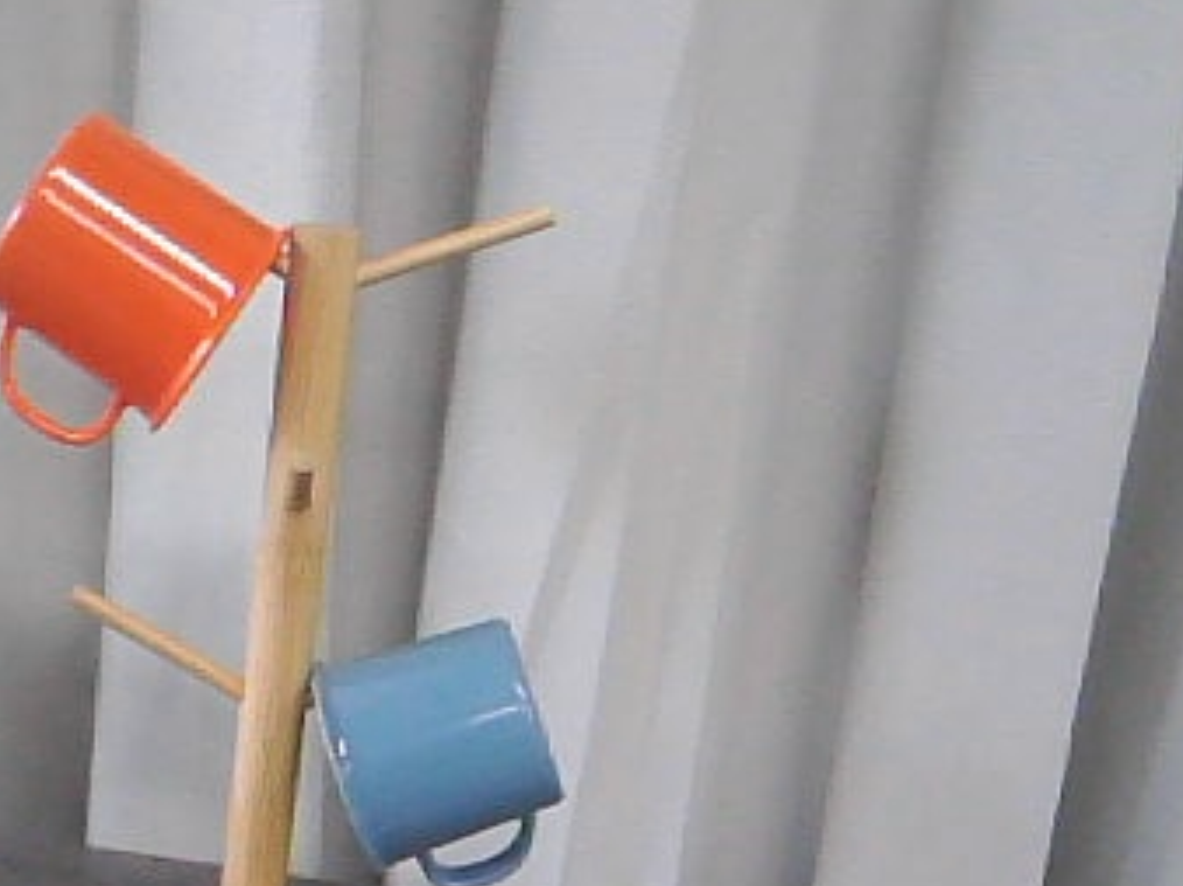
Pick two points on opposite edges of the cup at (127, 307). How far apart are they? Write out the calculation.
True size ≈ 6.9 cm
Endpoints: (4, 225), (205, 359)
Size in the image = √((205 − 4)² + (359 − 225)²) = 242 px
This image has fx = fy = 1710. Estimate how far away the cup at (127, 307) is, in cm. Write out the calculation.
Depth = focal length × true size / size in the image = 1710 × 6.9 / 242 = 48.8 cm
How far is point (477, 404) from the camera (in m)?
0.68
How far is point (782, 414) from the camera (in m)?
0.68
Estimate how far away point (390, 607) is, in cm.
74.1
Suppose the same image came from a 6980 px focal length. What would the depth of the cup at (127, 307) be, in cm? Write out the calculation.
Depth = focal length × true size / size in the image = 6980 × 6.9 / 242 = 199.0 cm
